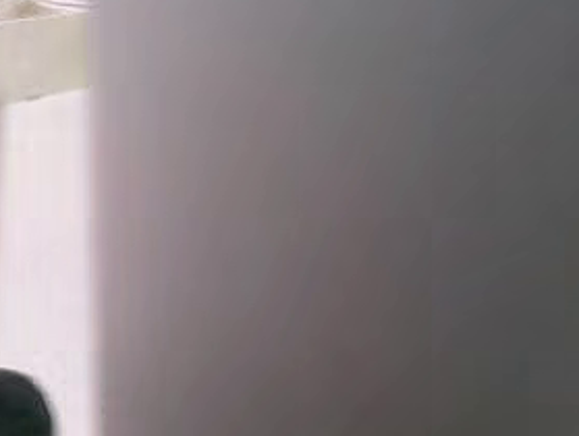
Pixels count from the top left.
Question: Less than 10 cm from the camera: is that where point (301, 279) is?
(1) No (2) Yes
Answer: 2

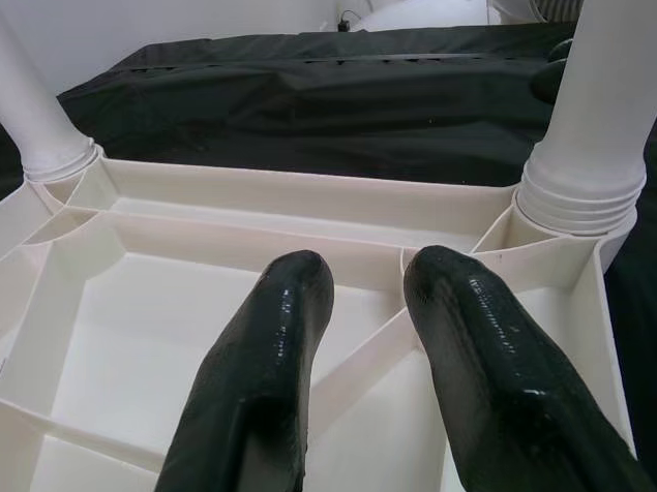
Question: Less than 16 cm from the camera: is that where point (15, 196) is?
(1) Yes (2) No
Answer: 2

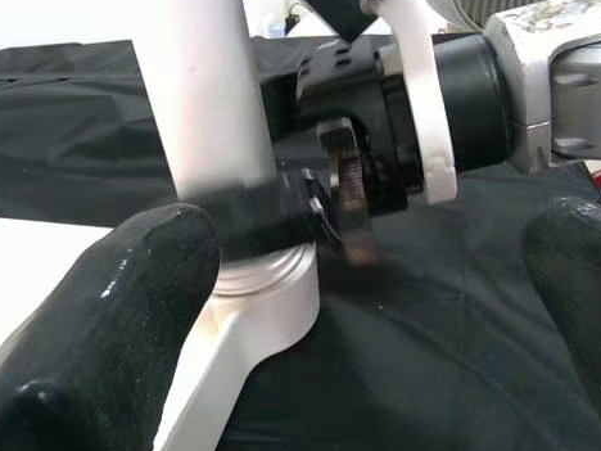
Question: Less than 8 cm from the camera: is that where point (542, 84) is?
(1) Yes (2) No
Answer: 2

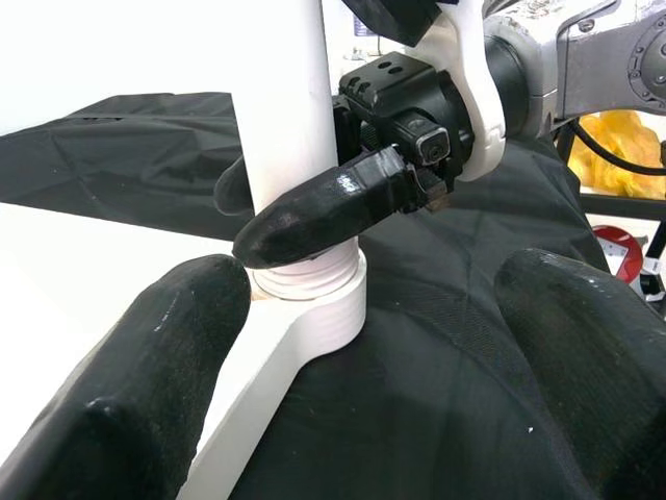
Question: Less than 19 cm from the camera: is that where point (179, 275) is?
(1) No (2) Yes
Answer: 2

